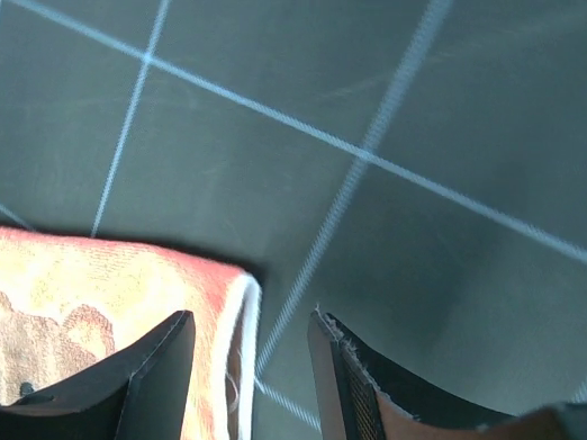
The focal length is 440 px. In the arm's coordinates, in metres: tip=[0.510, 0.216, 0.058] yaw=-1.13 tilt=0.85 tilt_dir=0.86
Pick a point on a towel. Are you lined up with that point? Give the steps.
Towel: pixel (6, 310)
Going straight down, the gripper lands at: (290, 300)
Gap right in the picture ≈ -0.168 m
Gap up in the picture ≈ -0.019 m
Picture right, in the arm's axes = (cos(yaw), sin(yaw)) = (cos(-1.13), sin(-1.13)) = (0.427, -0.904)
Picture up, in the arm's axes = (-sin(yaw), cos(yaw)) = (0.904, 0.427)
Move = gap right * picture right + gap up * picture up = -0.168 * (0.427, -0.904) + (-0.019) * (0.904, 0.427) = (-0.089, 0.144) m
Target = tip + move = (0.510, 0.216) + (-0.089, 0.144) = (0.421, 0.360) m
Length of the move = sqrt((-0.089)^2 + 0.144^2) = 0.169 m
Lined up (within 0.02 m)? 0.169 >= 0.02, so no
